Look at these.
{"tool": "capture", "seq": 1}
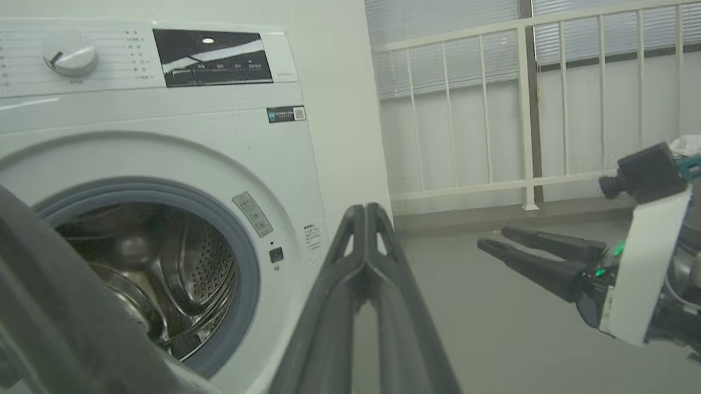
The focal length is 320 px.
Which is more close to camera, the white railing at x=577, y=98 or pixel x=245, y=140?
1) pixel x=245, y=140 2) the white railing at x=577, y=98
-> 1) pixel x=245, y=140
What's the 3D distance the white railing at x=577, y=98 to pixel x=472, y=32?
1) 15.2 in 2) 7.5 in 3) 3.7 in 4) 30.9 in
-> 4) 30.9 in
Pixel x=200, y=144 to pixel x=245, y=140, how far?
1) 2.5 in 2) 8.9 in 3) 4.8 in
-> 1) 2.5 in
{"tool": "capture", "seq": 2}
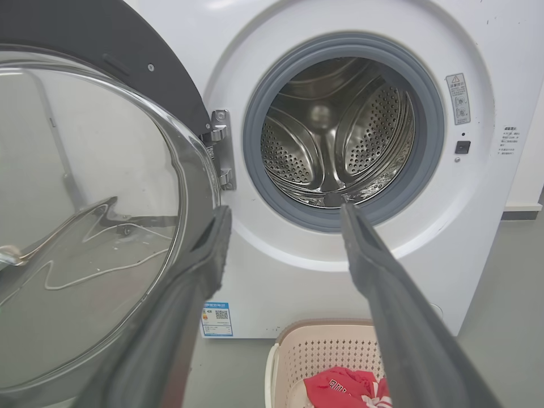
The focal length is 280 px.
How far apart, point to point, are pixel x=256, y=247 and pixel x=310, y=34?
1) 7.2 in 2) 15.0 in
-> 2) 15.0 in
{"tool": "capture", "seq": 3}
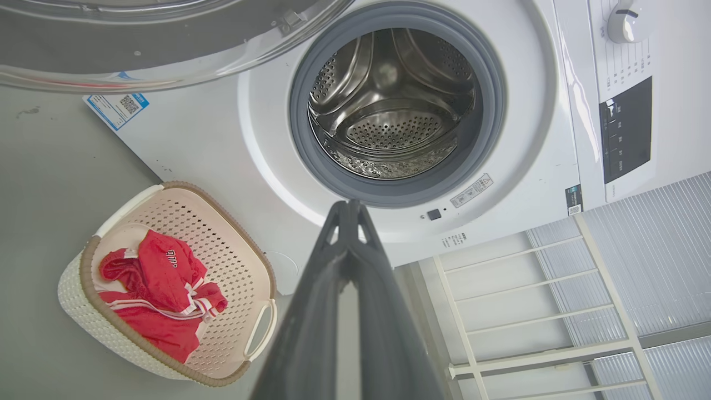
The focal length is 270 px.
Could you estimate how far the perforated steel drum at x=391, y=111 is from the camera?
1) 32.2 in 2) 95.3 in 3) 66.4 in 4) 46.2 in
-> 1) 32.2 in
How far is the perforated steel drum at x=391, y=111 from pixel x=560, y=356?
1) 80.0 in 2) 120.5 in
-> 1) 80.0 in
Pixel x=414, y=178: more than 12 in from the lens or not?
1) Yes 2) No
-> 1) Yes
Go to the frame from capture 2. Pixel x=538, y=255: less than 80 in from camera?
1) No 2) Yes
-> 2) Yes
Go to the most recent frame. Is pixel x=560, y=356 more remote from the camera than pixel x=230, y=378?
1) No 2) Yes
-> 2) Yes
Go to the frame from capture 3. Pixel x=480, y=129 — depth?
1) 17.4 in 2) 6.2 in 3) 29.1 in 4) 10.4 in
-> 1) 17.4 in
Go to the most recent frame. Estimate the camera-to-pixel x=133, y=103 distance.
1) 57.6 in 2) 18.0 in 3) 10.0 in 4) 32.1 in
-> 2) 18.0 in
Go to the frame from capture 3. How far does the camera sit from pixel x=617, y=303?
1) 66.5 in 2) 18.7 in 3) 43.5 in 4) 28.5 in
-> 1) 66.5 in
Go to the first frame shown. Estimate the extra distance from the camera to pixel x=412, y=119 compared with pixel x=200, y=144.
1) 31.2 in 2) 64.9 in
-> 2) 64.9 in
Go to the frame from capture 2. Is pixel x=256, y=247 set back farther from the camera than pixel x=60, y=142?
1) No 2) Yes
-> 2) Yes
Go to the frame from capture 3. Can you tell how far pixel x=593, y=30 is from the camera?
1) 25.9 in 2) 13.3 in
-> 2) 13.3 in
